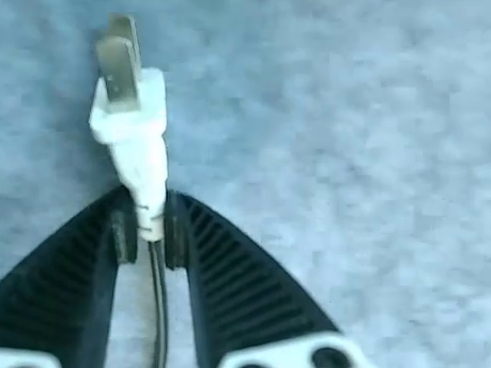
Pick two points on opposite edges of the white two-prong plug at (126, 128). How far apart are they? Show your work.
Physical span ≈ 1.4 cm
Edges: (91, 128), (165, 128)
Span in pixels = 165 − 91 = 74 px
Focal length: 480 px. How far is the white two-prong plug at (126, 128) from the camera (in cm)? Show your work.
Distance from the camera = focal length × physical span / span in pixels = 480 × 1.4 / 74 = 9.1 cm
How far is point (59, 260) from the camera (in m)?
0.095
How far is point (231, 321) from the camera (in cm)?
8.3
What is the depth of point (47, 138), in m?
0.112
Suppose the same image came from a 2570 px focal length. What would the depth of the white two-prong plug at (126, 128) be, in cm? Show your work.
Distance from the camera = focal length × physical span / span in pixels = 2570 × 1.4 / 74 = 48.6 cm
